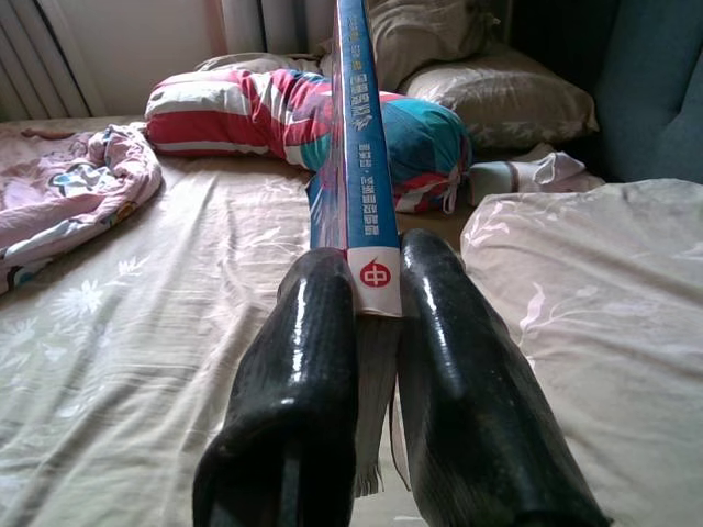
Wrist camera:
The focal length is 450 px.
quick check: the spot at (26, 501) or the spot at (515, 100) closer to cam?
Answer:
The spot at (26, 501)
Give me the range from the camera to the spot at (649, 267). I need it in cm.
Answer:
51.3 centimetres
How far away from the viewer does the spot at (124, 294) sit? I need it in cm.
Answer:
72.2 centimetres
